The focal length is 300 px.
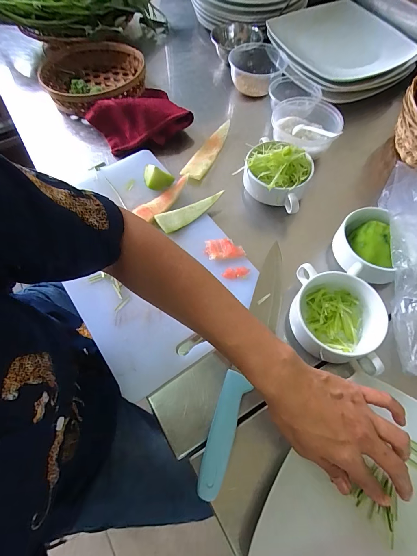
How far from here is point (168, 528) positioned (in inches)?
36.99

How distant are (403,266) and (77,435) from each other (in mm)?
447

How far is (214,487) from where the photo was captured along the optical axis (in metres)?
0.300

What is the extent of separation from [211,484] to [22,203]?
1.004 ft

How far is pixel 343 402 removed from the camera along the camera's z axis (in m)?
0.274

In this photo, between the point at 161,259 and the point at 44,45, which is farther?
the point at 44,45

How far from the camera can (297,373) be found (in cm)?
27.4

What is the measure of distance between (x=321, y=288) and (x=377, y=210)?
141 mm

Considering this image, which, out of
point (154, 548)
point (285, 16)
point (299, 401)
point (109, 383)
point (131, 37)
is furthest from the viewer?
point (154, 548)

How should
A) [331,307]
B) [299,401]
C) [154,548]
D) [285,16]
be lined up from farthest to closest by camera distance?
[154,548] → [285,16] → [331,307] → [299,401]

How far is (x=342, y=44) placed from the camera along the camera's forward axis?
30.56 inches

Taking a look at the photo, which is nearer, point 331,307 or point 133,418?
point 331,307

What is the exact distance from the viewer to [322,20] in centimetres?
69.2

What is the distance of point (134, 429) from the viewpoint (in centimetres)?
51.8

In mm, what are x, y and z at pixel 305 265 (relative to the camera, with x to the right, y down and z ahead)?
(124, -16, 382)

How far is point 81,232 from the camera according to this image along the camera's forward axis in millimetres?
257

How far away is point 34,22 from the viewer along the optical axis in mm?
606

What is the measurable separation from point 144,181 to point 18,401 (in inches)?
13.78

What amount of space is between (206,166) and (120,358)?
0.341 metres

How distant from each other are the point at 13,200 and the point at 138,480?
47.0cm

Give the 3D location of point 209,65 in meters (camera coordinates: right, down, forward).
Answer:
(0.001, -0.495, 0.697)

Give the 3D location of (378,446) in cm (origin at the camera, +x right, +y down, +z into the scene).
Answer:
(15.0, 14.8, 26.5)

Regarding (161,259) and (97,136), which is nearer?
(161,259)
